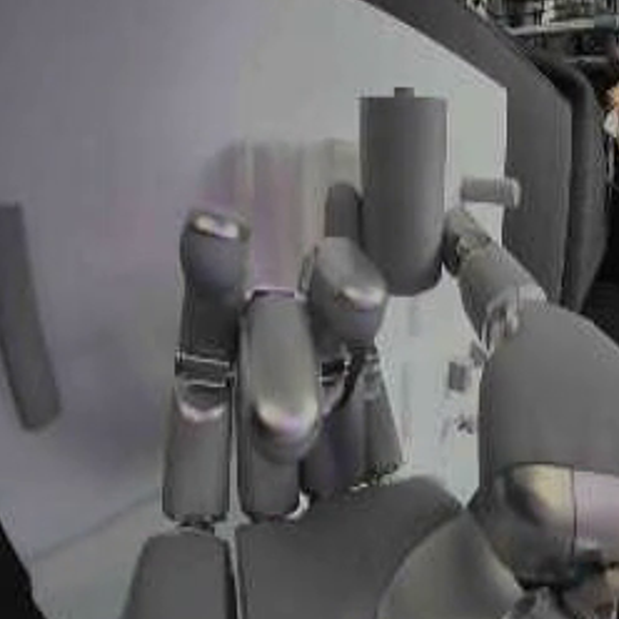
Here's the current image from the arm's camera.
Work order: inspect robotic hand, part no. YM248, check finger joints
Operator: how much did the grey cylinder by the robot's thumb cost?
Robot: can't tell from the photo
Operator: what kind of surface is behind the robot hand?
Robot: It's a smooth, pale whitish surface.
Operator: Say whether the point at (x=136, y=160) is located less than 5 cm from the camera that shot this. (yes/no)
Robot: no
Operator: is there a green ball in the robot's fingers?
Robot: no, no green ball there
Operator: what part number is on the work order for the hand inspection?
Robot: The part number is YM248.
